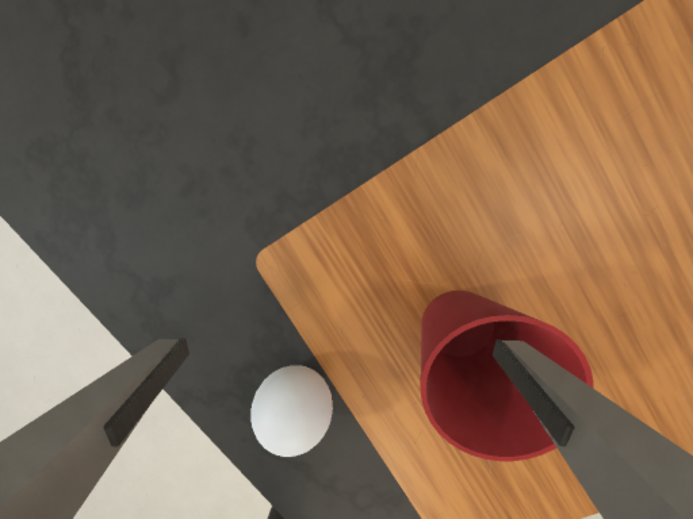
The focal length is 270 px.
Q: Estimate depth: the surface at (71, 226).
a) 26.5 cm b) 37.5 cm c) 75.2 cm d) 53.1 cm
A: a
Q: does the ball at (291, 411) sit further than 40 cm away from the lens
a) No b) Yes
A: a
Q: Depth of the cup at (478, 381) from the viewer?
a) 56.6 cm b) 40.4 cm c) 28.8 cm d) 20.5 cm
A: d
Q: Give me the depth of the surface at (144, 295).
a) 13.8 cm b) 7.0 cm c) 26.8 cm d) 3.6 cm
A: c
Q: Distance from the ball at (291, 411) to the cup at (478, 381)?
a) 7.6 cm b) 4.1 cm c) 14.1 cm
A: c
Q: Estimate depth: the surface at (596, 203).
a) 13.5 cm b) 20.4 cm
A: b
